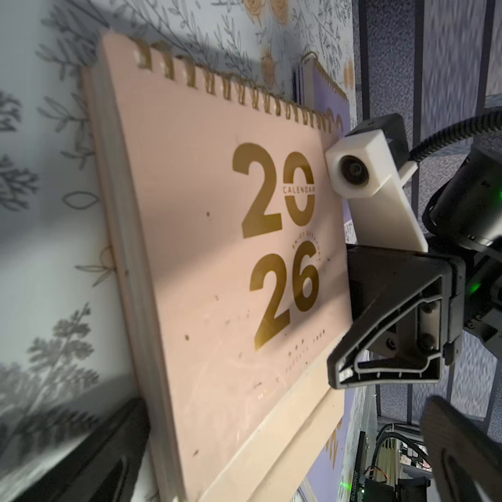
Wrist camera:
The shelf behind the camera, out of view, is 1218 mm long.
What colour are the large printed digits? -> Gold
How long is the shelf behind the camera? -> 1218 mm
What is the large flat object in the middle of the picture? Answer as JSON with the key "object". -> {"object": "calendar"}
To aim straight at the peach calendar at pixel column 207, row 390, how far up or down in the gripper frame should the gripper travel? Use centimetres. -> 0.3 centimetres up
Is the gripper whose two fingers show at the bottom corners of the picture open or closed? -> The gripper is open.
Sideways move to line up with the peach calendar at pixel column 207, row 390, please. Use centimetres. -> 2.6 centimetres to the left
